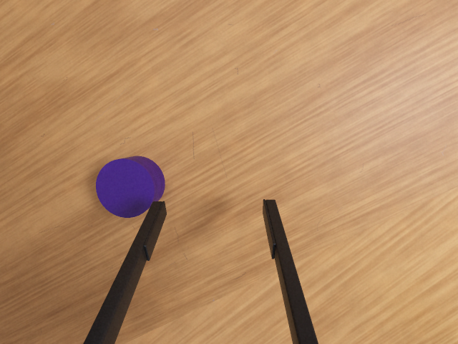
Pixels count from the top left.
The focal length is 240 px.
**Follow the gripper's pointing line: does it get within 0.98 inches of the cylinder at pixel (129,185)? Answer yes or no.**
No

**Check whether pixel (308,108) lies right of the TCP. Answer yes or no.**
Yes

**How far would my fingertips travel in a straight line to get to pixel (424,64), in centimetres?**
About 15.9 centimetres from pixel (424,64).

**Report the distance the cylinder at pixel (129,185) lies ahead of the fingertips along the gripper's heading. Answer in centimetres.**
2.2 centimetres ahead.

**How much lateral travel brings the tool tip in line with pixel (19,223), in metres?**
It comes to 0.157 metres left.

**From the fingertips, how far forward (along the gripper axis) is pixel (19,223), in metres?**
0.037 metres.

